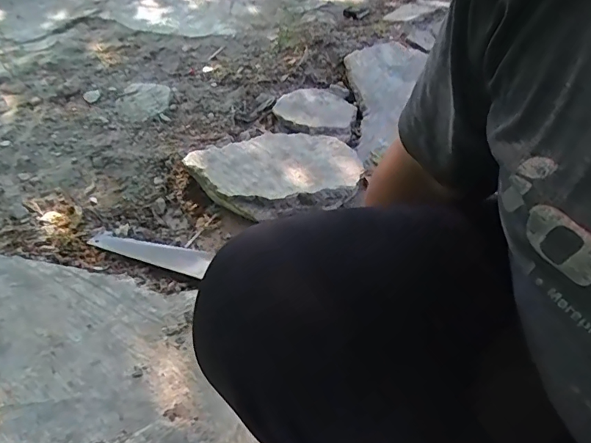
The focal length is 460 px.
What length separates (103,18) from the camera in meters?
1.750

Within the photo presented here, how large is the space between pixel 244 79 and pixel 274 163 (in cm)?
51.3

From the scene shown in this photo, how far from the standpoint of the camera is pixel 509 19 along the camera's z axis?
0.241 m

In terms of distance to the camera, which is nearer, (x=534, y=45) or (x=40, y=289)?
(x=534, y=45)

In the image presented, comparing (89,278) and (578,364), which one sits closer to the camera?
(578,364)

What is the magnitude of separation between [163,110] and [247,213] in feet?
1.657

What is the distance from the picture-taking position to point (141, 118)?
1.187 meters

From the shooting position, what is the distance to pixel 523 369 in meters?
0.360

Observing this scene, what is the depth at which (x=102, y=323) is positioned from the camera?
75.1 centimetres

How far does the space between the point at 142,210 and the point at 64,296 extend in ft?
0.823

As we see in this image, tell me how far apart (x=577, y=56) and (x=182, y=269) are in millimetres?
737

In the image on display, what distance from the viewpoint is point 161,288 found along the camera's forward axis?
2.671 ft

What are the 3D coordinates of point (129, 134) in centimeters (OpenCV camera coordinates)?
(-40.5, -21.2, 112.6)

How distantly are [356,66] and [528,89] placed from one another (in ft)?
3.808

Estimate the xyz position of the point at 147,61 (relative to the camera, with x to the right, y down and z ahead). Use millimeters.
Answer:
(-475, -513, 1483)

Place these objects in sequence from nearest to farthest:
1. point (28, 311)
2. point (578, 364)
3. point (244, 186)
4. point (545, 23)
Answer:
point (545, 23) < point (578, 364) < point (28, 311) < point (244, 186)

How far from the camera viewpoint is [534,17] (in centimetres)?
23.0

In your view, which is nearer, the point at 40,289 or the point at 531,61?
the point at 531,61

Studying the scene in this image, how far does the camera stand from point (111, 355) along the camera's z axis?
717 mm

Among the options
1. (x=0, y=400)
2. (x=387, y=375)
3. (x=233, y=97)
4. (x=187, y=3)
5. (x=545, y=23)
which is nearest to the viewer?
(x=545, y=23)

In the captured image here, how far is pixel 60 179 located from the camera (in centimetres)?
101.5

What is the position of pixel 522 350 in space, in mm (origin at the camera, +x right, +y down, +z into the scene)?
(177, 101, 361)

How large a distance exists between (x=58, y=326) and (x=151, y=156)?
0.454 m
